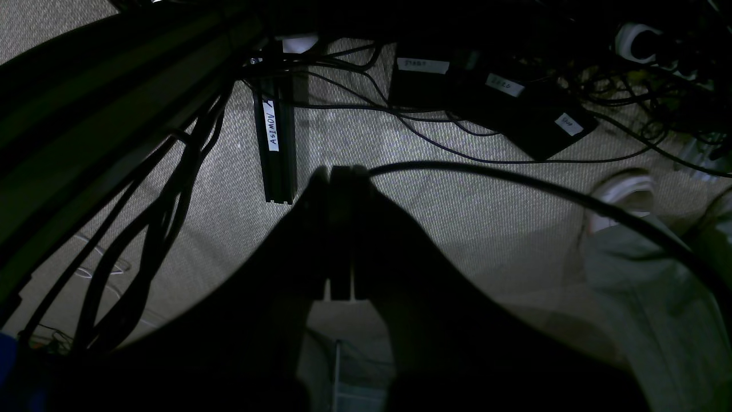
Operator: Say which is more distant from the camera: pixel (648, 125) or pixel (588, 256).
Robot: Pixel (588, 256).
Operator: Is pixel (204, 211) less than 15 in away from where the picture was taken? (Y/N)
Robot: N.
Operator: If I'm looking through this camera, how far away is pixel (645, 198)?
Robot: 27.4 in.
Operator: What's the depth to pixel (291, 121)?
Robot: 24.0 in.
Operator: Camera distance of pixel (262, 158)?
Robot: 25.2 in.
